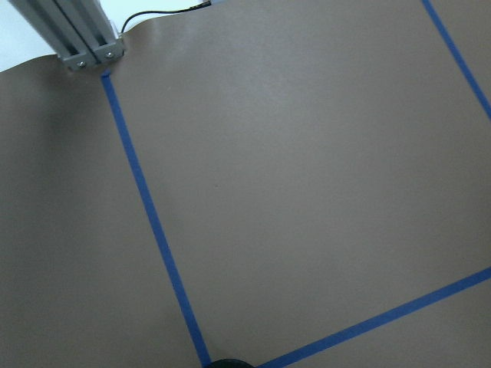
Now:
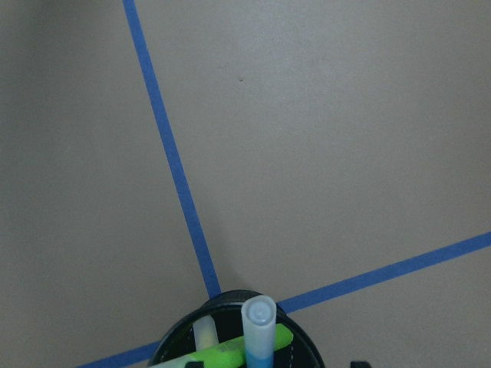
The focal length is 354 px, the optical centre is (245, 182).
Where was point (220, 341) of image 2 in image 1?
out of view
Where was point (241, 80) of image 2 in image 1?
[216, 184]
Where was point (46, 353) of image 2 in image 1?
out of view
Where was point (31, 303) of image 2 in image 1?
out of view
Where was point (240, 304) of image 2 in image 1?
out of view
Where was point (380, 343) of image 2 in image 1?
out of view
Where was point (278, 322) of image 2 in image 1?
out of view
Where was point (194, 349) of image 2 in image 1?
out of view
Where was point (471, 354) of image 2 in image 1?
out of view
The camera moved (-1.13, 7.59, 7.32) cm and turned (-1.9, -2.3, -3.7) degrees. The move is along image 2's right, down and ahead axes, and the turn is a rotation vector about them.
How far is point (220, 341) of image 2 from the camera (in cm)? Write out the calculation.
Same point in image 1: out of view, so can't triangulate
Depth by eye ≈ 23.5 cm
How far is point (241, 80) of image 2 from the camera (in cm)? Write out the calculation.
Same point in image 1: (216, 184)
Lens distortion: small
Without the rotation = (216, 184) rotated by (1.9, 2.3, 3.7) degrees = (231, 171)
Shift in y = 171 − 80 = 91 px
Pixels from centre = 171 − 182 = -11 px
Depth = (focal length × move down − pixels from centre × move ahead) / shift = (354 × 7.59 − (-11) × 7.32) / 91 = (2686.86 − (-80.52)) / 91 = 2767.38 / 91 = 30.4 cm
